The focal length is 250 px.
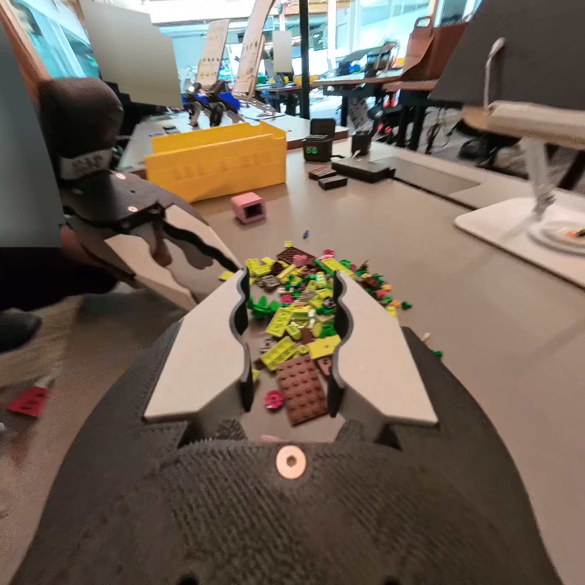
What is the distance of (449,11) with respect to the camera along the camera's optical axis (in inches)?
185.57

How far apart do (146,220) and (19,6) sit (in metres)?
6.87

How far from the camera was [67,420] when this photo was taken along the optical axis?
0.655 feet

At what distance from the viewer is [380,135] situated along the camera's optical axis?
10.338 ft

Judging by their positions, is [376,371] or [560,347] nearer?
[376,371]

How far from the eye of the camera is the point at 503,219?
364mm

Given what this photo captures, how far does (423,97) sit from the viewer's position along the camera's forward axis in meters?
1.83

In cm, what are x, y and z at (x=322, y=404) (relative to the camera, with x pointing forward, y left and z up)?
(18.7, -2.3, -8.5)

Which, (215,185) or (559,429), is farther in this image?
(215,185)

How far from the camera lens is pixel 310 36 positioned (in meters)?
4.95

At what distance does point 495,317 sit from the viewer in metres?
0.24

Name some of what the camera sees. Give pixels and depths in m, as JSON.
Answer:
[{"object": "pink cube", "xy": [248, 207], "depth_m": 0.442}, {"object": "yellow bin", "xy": [218, 161], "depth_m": 0.489}, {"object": "brown plate", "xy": [302, 389], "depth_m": 0.196}]

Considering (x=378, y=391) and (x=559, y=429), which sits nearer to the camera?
(x=378, y=391)

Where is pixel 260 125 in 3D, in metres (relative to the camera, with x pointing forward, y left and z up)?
(0.647, 0.084, 0.440)

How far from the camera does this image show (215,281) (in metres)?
0.32

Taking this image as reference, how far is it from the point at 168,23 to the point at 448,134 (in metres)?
5.29

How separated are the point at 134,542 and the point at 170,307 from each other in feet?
0.91

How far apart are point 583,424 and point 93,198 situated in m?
0.41
